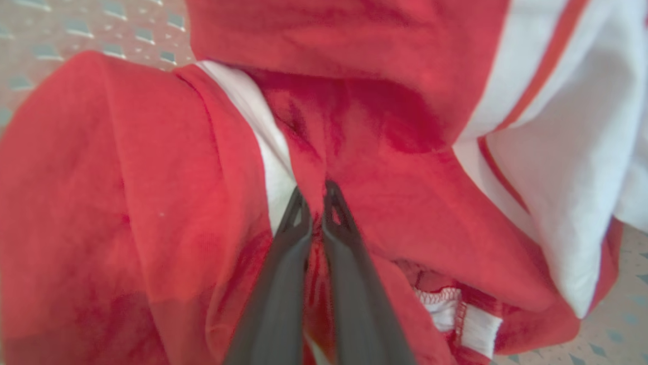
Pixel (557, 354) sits 14 cm from the camera.
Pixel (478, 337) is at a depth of 12 cm.
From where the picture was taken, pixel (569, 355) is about 13 cm away.
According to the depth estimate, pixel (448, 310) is 12 cm from the camera.
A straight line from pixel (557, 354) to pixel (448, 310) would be 7 cm long.
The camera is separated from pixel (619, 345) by 12 cm.
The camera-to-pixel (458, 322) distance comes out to 12 cm.
